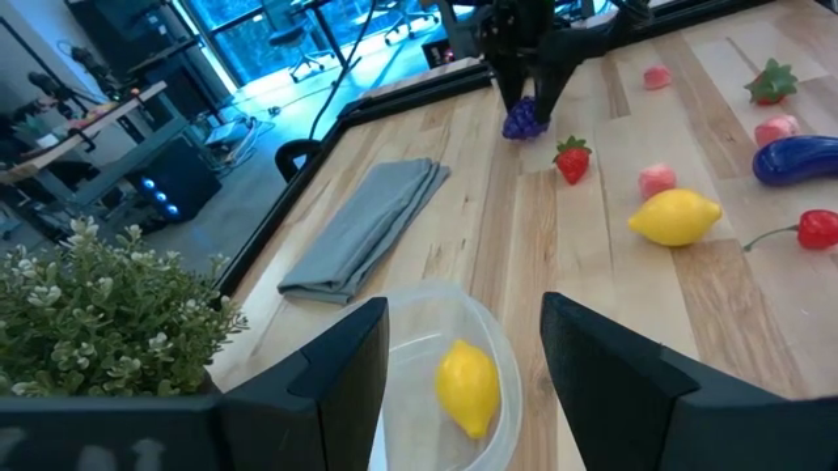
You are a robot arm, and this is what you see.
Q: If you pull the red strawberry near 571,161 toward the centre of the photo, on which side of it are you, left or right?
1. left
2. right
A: 1. left
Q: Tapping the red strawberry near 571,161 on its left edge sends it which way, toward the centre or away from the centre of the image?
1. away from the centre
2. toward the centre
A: 1. away from the centre
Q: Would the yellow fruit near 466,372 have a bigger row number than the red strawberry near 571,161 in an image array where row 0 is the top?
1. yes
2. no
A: 1. yes
